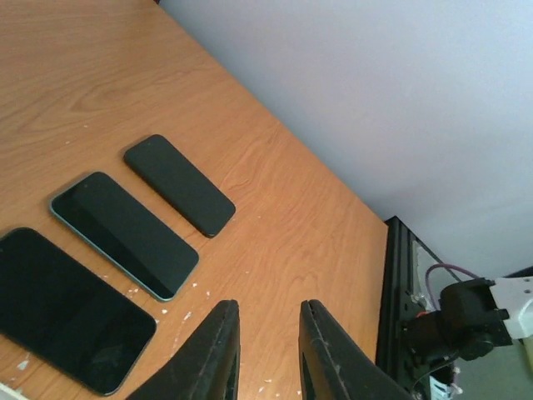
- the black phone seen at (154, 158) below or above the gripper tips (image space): above
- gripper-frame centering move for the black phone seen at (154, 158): left by 14.1 centimeters / down by 5.0 centimeters
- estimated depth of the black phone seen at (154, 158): 40.3 centimeters
